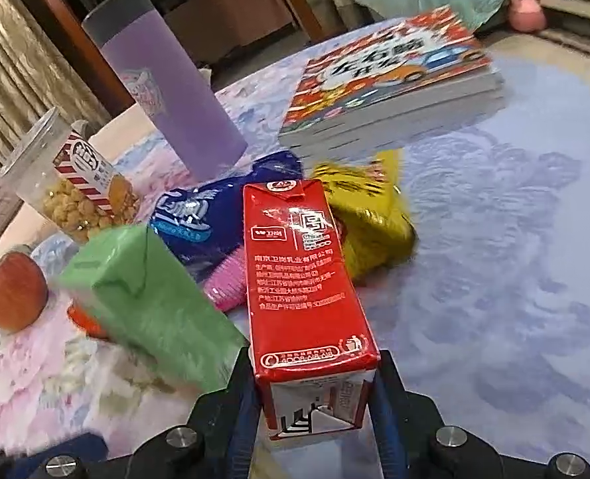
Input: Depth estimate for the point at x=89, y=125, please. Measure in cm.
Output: Roughly 237.8 centimeters.
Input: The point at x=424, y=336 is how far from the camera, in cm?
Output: Roughly 14.7 centimeters.
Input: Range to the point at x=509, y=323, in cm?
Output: Roughly 12.9 centimeters.
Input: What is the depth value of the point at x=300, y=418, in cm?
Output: Roughly 11.2 centimeters.
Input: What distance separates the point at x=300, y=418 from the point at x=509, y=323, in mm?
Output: Roughly 80 millimeters.
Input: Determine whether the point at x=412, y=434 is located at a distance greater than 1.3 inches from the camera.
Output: Yes.
